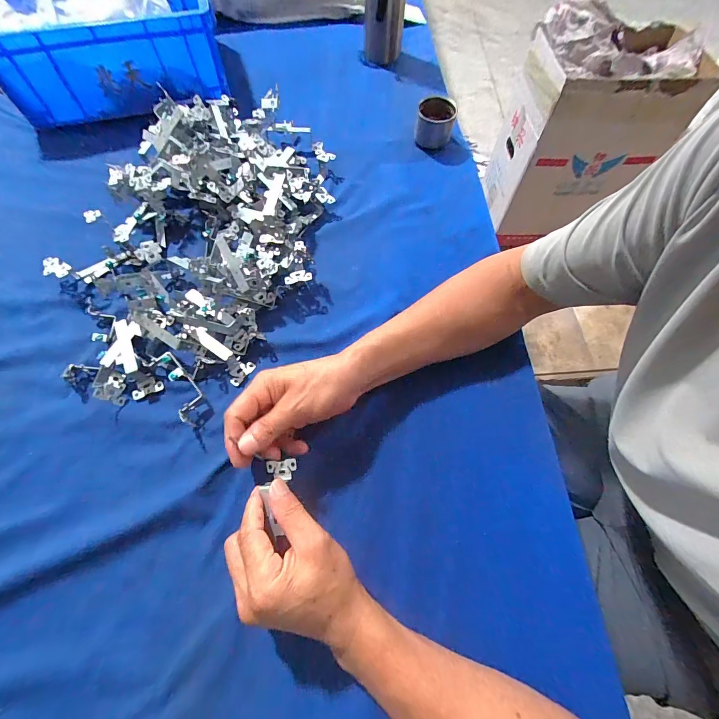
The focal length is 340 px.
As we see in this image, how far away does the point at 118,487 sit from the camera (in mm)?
351

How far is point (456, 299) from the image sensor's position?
377mm

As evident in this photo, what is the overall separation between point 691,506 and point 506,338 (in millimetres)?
215

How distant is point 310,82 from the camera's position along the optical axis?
76.0 cm

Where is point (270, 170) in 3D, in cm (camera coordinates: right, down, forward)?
(-12.4, -26.4, 48.1)

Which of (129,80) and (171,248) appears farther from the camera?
(129,80)

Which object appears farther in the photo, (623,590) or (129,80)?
(129,80)

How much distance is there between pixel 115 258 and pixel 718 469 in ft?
2.110

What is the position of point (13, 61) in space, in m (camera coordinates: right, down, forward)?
(-0.484, -0.417, 0.482)

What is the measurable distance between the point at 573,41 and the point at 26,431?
1.425 m

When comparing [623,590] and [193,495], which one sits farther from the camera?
[623,590]

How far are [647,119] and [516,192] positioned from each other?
1.060 ft

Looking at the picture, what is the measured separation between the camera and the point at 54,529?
0.331 meters

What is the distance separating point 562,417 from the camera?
49.7 centimetres

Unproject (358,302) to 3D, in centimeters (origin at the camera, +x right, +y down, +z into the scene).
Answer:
(-0.2, -7.5, 45.3)

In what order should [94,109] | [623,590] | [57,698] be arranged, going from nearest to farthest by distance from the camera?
1. [57,698]
2. [623,590]
3. [94,109]

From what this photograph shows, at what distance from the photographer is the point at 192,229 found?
1.620ft

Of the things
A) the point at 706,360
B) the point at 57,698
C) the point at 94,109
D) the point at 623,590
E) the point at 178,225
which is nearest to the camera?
the point at 706,360

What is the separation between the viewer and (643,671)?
39.3 centimetres

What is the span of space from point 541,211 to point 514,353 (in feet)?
3.014

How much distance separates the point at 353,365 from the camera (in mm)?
338

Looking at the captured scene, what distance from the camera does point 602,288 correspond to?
309 mm

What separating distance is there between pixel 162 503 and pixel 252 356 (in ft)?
0.581
